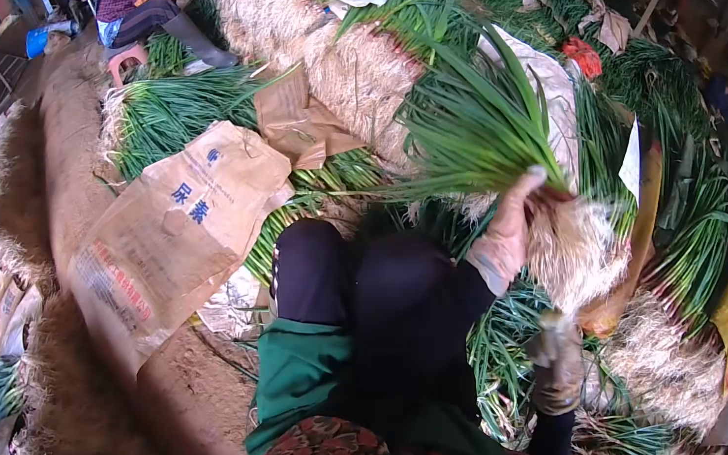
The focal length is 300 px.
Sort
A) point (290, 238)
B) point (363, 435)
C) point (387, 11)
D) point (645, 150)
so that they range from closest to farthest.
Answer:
point (363, 435) → point (290, 238) → point (387, 11) → point (645, 150)

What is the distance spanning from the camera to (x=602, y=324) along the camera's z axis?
0.53m

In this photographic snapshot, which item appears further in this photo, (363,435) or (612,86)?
(612,86)

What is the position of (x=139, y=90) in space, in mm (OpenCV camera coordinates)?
(-908, -531, 869)

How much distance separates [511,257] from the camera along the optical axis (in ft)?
1.05

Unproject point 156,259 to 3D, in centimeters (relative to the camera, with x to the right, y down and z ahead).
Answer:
(-65.6, 11.3, 79.4)

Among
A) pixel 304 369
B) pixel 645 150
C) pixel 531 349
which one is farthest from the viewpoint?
pixel 645 150

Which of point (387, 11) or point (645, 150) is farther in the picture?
point (645, 150)

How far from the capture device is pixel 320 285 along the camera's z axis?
1.450ft

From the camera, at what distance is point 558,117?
0.64 metres

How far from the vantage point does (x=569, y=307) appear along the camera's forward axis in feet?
1.00

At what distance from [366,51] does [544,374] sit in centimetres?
75.1

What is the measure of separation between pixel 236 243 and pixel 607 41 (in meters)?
2.41

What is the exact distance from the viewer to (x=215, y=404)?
24.98 inches

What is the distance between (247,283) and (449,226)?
589mm

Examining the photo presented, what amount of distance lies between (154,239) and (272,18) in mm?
857

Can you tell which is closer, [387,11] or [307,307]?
[307,307]

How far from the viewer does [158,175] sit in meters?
0.91

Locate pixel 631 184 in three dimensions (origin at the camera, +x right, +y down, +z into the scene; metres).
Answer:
(0.661, -0.092, 0.521)

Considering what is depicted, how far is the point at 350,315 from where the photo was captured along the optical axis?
461mm

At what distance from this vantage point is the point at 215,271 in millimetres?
811

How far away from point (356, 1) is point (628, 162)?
862 millimetres

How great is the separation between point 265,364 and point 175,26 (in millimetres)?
1359
